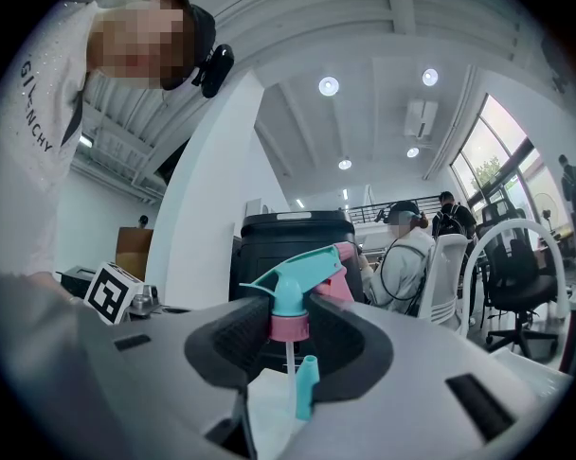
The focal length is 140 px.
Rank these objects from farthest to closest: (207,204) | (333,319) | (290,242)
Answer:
(290,242) > (207,204) > (333,319)

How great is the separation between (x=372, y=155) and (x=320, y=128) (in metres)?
2.222

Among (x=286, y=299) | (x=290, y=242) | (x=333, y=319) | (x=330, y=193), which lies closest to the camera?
(x=333, y=319)

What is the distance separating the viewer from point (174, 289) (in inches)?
12.10

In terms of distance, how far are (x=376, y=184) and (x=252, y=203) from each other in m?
5.498

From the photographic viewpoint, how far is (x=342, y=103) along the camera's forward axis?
9.876ft

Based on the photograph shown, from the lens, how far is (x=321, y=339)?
0.260ft

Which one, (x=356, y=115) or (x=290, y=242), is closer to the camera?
(x=290, y=242)

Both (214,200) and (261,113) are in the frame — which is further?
(261,113)

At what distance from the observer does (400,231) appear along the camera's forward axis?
675 millimetres

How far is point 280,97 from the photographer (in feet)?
10.035

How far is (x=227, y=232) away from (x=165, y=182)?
2.648 metres

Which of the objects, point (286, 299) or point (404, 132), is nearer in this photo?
point (286, 299)

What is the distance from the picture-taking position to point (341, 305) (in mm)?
74

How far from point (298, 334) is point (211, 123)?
2.516 ft

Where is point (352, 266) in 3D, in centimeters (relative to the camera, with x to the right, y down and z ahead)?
(25.0, 14.1, 51.4)

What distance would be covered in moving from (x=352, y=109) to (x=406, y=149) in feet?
8.363

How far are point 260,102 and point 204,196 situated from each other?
3.241 feet

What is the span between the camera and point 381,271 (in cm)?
66.3

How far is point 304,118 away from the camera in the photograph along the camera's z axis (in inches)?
144.73

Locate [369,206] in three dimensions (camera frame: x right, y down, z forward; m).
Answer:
(3.308, -0.941, 5.330)

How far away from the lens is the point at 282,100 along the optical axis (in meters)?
3.164

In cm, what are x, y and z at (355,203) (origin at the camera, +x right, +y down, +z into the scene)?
(288.2, -114.5, 568.0)
